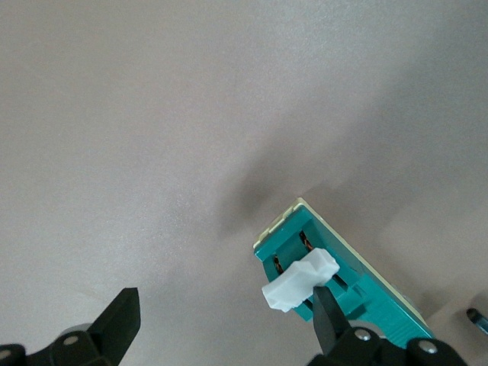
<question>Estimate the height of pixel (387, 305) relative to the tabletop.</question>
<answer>1.3 inches</answer>
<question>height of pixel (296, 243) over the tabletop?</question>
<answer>1.3 inches</answer>
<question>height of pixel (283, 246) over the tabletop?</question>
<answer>1.0 inches</answer>
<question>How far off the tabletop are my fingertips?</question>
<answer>2.0 inches</answer>
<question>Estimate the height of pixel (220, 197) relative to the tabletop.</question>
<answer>0.0 inches</answer>
